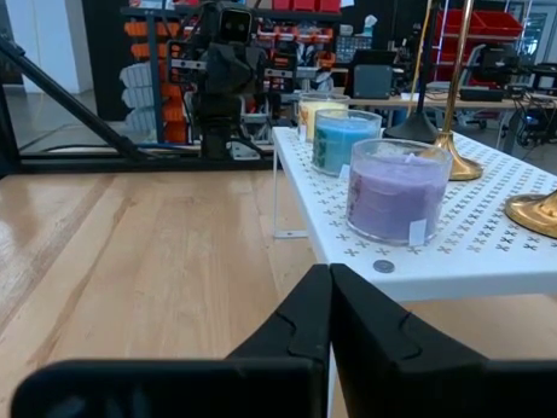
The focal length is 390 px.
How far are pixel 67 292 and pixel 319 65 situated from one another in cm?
224.6

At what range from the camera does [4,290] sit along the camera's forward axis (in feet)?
1.258

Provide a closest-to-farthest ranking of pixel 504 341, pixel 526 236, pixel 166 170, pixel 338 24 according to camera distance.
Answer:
pixel 526 236, pixel 504 341, pixel 166 170, pixel 338 24

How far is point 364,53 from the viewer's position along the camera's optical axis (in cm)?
232.0

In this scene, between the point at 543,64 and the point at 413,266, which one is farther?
the point at 543,64

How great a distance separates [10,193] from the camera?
24.27 inches

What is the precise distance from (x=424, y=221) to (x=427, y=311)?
9.09 inches

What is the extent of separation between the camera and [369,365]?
0.069m

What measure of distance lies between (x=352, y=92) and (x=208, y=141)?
183.3 centimetres

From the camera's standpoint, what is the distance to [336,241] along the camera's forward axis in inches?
7.84

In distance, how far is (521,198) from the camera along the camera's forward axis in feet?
0.800

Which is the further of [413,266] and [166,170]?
[166,170]

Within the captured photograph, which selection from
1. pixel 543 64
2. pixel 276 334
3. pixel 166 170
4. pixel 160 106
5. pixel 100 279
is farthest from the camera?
pixel 543 64

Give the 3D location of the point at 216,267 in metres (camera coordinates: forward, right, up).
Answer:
(0.431, -0.067, -0.064)

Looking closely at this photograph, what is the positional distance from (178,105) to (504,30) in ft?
10.869

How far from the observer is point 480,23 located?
12.678ft

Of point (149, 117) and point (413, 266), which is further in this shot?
point (149, 117)

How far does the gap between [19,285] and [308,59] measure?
88.43 inches

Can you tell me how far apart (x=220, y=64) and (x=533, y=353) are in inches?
18.86

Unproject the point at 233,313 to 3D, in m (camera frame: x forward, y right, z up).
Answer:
(0.358, -0.041, -0.096)

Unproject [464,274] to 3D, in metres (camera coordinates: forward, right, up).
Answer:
(0.173, 0.084, -0.030)

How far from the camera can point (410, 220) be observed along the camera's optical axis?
0.189 m

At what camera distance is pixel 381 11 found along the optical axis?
3.257 metres
